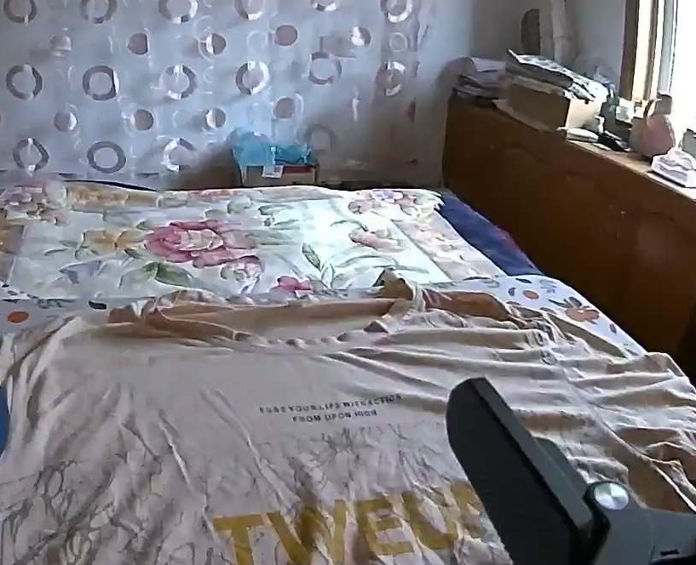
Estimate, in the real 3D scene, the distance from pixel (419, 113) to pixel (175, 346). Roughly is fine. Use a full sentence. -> Measured in 3D, the distance from pixel (419, 113) to pixel (175, 346) is 209 cm.
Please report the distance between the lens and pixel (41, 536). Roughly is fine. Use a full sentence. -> Looking through the camera, pixel (41, 536) is about 22 cm away.
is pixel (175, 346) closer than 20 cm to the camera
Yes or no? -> No.
